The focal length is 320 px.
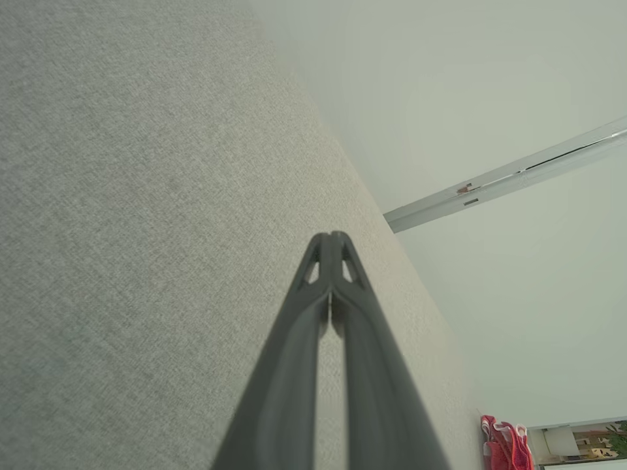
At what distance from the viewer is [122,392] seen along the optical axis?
14.6cm

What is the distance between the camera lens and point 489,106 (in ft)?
2.16

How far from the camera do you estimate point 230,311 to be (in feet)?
0.66

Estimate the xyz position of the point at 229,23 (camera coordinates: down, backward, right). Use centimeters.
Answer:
(-22.8, -33.1, -9.0)

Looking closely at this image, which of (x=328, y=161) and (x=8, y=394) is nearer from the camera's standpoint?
(x=8, y=394)

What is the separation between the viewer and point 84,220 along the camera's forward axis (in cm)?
15.1

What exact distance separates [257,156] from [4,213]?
0.18 metres

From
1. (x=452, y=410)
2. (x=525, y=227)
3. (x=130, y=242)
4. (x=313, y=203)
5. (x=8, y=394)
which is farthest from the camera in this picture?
(x=525, y=227)

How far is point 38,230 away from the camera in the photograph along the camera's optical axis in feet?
0.45

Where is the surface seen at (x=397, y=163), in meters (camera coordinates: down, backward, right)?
(-0.177, -0.774, 0.207)

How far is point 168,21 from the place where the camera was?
24.7cm

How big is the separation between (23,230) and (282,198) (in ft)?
0.59

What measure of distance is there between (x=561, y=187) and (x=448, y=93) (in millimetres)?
351

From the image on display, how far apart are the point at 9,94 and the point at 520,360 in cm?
131.1

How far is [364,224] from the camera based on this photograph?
0.41 meters

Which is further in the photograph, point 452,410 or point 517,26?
point 517,26

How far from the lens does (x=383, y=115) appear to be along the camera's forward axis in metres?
0.72

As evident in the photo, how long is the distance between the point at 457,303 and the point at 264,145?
891mm

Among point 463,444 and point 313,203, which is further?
point 463,444

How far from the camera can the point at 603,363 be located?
958 millimetres

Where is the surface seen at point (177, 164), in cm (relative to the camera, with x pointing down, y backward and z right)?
(-4.5, -20.2, -8.6)

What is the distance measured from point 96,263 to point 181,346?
60mm

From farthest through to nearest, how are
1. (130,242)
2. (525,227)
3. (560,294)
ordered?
(560,294) > (525,227) > (130,242)
